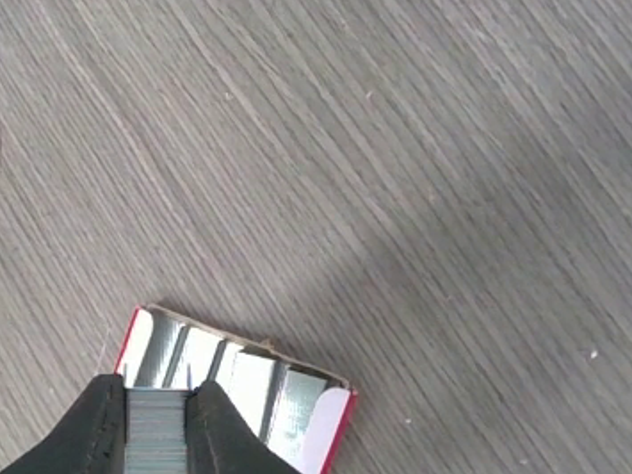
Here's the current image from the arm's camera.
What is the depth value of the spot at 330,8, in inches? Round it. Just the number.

9

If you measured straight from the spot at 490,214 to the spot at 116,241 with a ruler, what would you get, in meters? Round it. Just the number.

0.11

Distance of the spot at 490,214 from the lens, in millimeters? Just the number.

231

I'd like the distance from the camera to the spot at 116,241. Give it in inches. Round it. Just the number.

10

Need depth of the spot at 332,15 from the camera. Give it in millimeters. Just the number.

240

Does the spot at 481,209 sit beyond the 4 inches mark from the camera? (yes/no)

Yes

